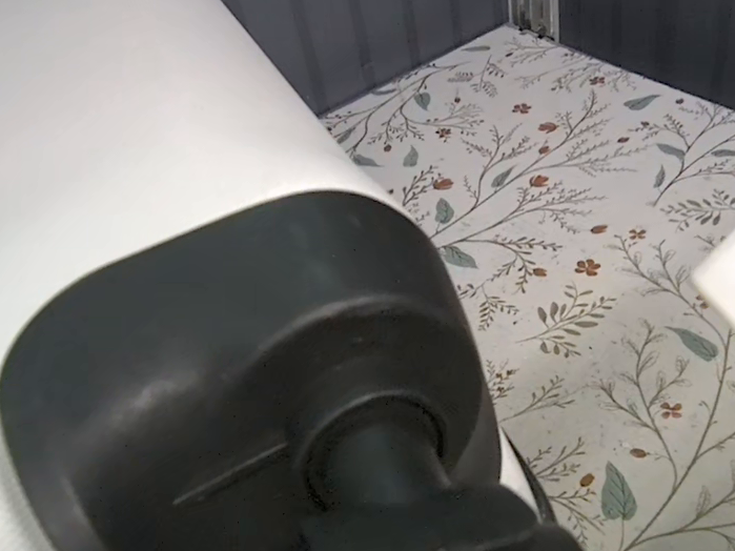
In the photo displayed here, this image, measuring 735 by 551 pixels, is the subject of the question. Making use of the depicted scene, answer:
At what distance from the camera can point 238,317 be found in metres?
0.107

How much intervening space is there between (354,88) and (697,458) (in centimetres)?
51.9

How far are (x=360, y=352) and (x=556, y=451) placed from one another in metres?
0.276

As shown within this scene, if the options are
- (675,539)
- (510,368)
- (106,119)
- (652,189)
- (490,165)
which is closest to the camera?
(106,119)

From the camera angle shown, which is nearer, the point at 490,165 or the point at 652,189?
the point at 652,189

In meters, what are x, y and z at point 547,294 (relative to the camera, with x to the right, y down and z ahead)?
(0.117, 0.013, 0.446)

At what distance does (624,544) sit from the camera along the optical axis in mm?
304

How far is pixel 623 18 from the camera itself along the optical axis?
721mm

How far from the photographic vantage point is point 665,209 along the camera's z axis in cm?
48.5

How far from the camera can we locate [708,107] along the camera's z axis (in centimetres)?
56.8

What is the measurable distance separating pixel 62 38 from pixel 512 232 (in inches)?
12.77

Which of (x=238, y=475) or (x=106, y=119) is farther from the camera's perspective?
(x=106, y=119)

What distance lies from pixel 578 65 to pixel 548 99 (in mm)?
60

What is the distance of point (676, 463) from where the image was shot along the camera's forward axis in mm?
330

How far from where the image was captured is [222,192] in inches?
6.11

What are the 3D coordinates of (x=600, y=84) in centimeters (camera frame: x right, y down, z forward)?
(20.7, -15.1, 63.1)

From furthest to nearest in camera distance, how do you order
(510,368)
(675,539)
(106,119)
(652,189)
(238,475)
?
1. (652,189)
2. (510,368)
3. (675,539)
4. (106,119)
5. (238,475)

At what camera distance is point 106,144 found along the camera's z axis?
0.182m

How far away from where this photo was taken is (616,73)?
64.3 centimetres

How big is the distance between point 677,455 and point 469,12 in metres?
0.565

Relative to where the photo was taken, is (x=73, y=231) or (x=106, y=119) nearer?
(x=73, y=231)

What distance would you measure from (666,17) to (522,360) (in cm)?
42.0

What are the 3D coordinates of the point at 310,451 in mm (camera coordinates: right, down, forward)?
(-8, 24, 102)
